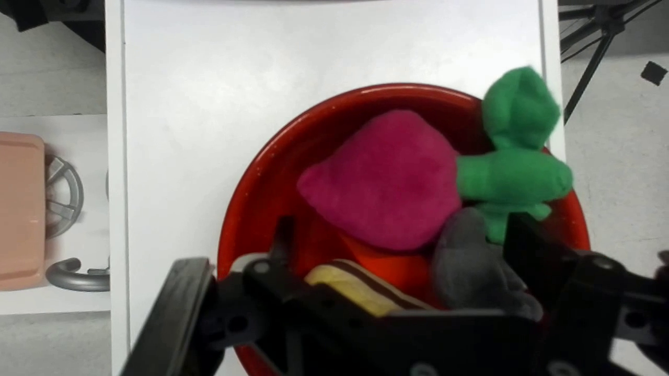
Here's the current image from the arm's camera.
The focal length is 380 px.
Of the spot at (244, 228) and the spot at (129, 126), the spot at (129, 126) is lower.
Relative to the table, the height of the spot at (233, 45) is zero centimetres.
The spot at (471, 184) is six centimetres above the table.
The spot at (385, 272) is four centimetres above the table.
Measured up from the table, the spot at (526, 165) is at seven centimetres.
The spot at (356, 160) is six centimetres above the table.
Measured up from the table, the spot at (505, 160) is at seven centimetres.
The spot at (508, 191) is seven centimetres above the table.
